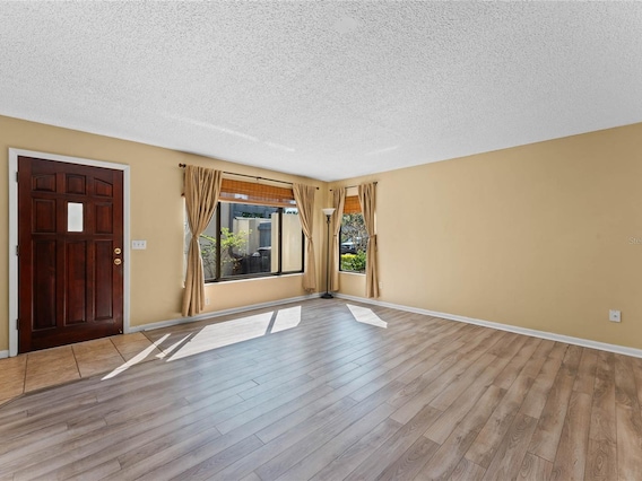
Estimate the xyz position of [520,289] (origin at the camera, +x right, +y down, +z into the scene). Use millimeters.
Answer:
(2770, 689, 4272)

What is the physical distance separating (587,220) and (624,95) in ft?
4.98

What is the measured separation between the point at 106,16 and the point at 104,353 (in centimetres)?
324

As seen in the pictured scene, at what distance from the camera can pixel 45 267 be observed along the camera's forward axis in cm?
331

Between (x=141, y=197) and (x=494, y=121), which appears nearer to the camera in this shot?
(x=494, y=121)

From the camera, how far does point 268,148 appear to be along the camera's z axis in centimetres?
425

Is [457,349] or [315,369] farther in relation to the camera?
[457,349]

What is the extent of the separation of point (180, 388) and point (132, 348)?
1332mm

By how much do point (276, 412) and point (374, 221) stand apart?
13.8 feet

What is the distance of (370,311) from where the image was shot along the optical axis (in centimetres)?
532

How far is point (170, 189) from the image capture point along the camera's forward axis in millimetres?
4302

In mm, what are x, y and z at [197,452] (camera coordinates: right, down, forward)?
(-771, 1314, 1799)

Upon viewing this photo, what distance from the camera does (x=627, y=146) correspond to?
354 cm

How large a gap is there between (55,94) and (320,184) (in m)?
4.65

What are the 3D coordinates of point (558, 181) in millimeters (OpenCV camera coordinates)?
(3046, -761, 3961)

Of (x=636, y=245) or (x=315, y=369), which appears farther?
(x=636, y=245)

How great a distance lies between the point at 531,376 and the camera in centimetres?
295

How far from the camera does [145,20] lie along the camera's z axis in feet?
5.83

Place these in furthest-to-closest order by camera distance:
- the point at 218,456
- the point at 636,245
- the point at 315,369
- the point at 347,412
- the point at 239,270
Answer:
the point at 239,270, the point at 636,245, the point at 315,369, the point at 347,412, the point at 218,456

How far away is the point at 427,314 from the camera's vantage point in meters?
5.12

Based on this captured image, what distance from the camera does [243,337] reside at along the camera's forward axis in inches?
152

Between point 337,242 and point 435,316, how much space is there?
2.49 metres

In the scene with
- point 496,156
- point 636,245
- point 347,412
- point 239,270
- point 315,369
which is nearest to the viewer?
point 347,412
